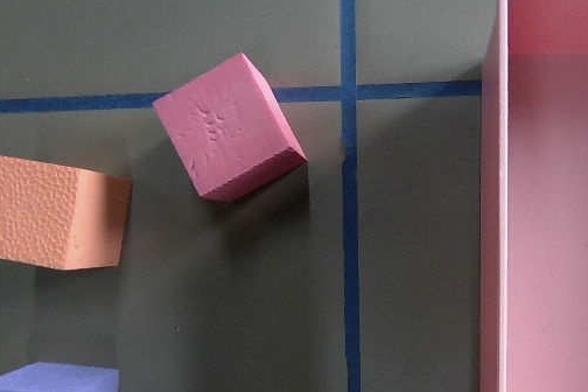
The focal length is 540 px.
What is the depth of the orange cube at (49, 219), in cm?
31.2
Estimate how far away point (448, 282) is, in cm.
35.6
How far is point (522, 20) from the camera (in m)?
0.306
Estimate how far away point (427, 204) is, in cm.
35.7
